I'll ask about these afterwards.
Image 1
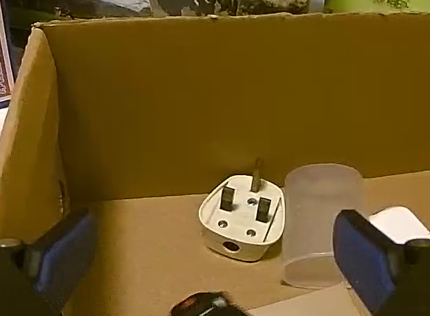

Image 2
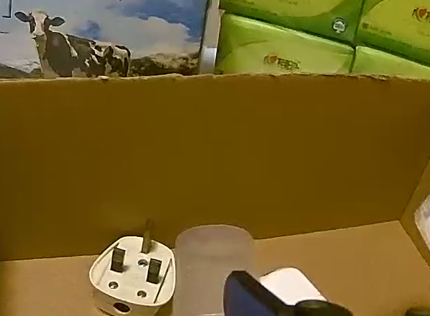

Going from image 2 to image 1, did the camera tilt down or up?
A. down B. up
A

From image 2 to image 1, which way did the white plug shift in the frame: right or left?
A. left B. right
B

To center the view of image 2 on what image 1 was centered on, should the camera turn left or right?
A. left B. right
A

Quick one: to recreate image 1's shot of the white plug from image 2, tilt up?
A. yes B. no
B

